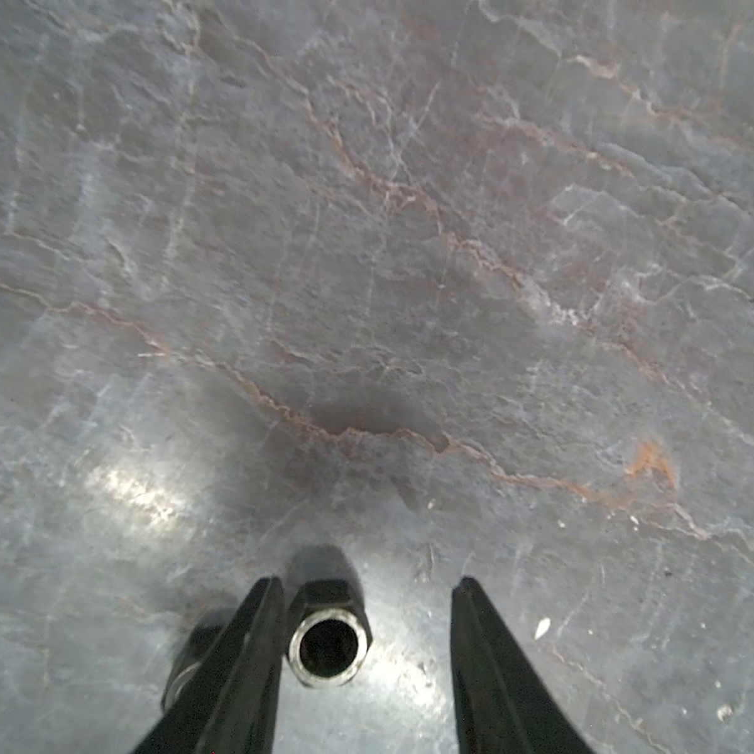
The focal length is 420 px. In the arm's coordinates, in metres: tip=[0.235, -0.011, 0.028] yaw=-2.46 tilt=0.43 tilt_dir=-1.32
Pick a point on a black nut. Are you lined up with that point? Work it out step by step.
Black nut: at (328, 621)
Spot straight below the gripper: (344, 553)
Error right in the image ≈ -0.006 m
Error up in the image ≈ -0.015 m
Image right, in the arm's axes = (cos(yaw), sin(yaw)) = (cos(-2.46), sin(-2.46)) = (-0.777, -0.630)
Image up, in the arm's axes = (-sin(yaw), cos(yaw)) = (0.630, -0.777)
Move = error right × image right + error up × image up = -0.006 × (-0.777, -0.630) + (-0.015) × (0.630, -0.777) = (-0.005, 0.015) m
New position = tip + move = (0.235, -0.011) + (-0.005, 0.015) = (0.230, 0.004) m
Length of the move = √((-0.005)² + 0.015²) = 0.016 m
Lined up (within 0.02 m)? 0.016 < 0.02, so yes
